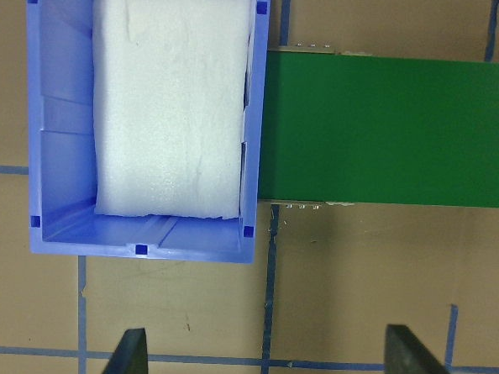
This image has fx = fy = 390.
For the fingers to point straight at the green conveyor belt, how much horizontal and vertical travel is needed? [centimetres] -> 11.8 cm right, then 9.8 cm up
What depth would a depth sensor at the camera report for the green conveyor belt? [centimetres] -> 40.0 cm
